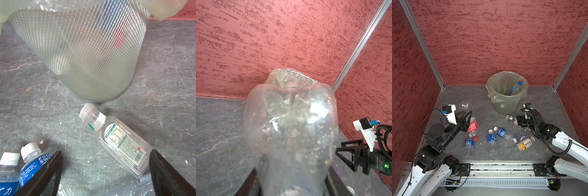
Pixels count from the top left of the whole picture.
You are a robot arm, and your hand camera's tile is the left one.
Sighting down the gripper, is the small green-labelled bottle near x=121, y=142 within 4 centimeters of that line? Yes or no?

no

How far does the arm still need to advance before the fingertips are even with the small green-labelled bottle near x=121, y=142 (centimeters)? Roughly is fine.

8 centimeters

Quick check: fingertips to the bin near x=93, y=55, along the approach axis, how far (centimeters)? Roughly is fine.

10 centimeters

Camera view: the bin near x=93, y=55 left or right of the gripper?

left

